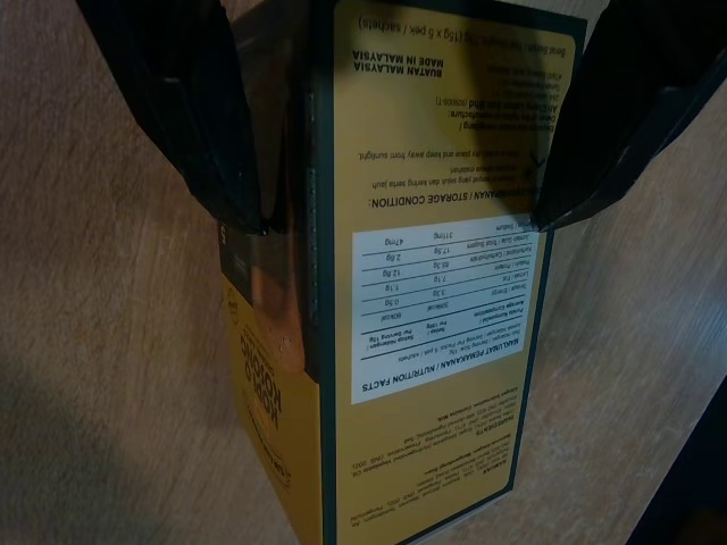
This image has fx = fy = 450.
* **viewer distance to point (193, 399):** 7.6in
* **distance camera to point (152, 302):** 7.0in
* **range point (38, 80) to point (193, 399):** 5.1in
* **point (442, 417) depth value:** 4.9in
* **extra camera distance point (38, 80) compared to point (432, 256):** 1.5in
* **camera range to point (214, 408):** 7.8in
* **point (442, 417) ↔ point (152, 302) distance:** 4.8in
